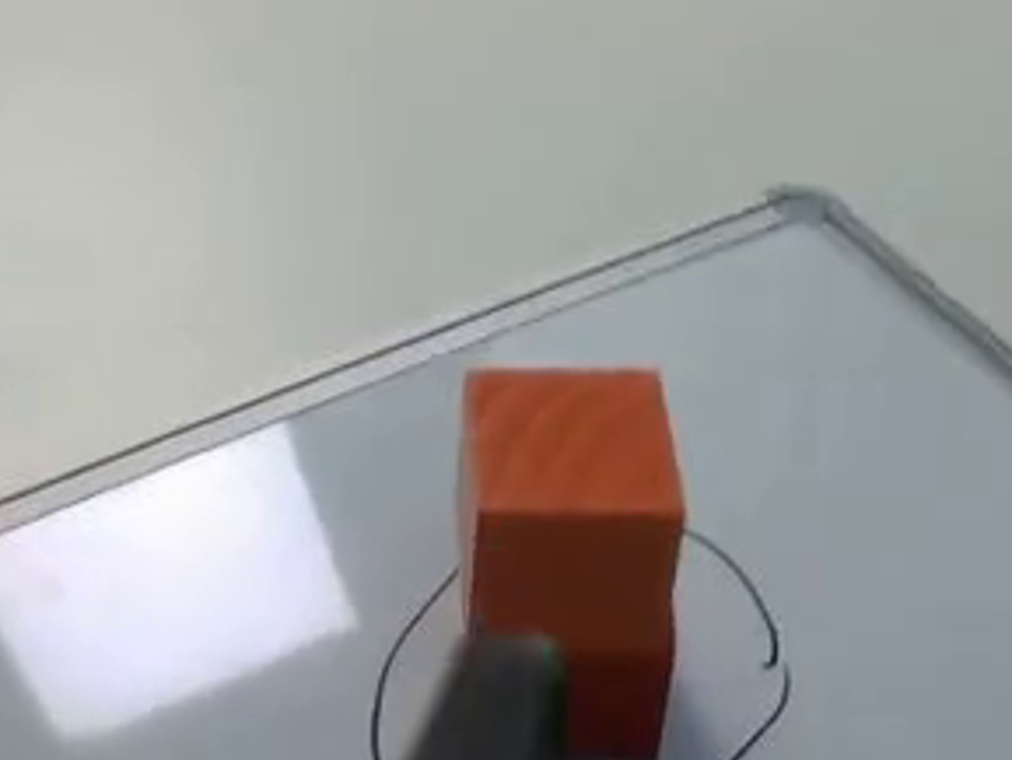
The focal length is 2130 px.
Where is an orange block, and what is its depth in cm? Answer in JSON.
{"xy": [569, 446], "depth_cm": 50.7}
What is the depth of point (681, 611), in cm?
60.2
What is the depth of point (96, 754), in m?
0.548
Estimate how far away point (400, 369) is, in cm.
67.2
